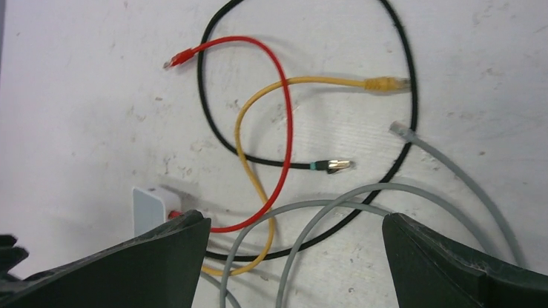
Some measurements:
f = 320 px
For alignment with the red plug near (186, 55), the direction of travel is left.
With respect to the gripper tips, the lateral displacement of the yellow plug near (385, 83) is eighty-four millimetres to the right.
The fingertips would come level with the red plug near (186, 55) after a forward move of two hundred ninety-two millimetres.
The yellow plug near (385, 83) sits three hundred seven millimetres from the camera.
